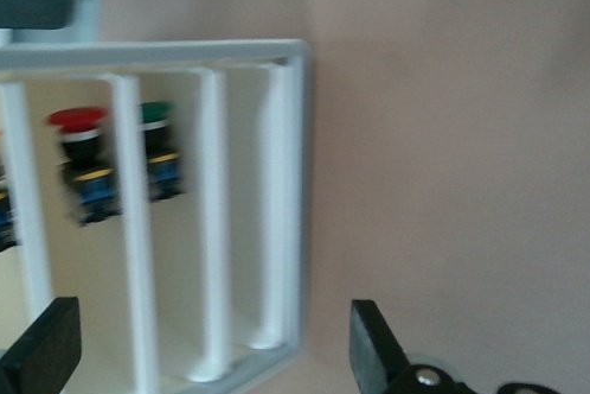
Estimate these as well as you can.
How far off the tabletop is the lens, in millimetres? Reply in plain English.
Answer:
The camera is at 278 millimeters.
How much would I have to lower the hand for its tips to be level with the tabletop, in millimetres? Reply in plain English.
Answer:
The tips are 194 millimeters up.
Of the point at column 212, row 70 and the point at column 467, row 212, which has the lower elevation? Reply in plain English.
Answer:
It's the point at column 467, row 212.
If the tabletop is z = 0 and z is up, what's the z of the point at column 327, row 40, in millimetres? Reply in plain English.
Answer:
It's 0 millimeters up.
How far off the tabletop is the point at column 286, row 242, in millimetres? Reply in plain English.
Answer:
It's 18 millimeters up.
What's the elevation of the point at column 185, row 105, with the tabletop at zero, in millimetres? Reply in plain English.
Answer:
It's 90 millimeters up.
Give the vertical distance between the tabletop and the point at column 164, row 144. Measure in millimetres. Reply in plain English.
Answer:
Its height is 97 millimeters.
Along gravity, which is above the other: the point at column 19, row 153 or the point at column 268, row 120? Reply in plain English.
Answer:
The point at column 19, row 153 is higher.
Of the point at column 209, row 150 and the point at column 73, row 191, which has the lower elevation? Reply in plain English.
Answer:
The point at column 209, row 150 is lower.
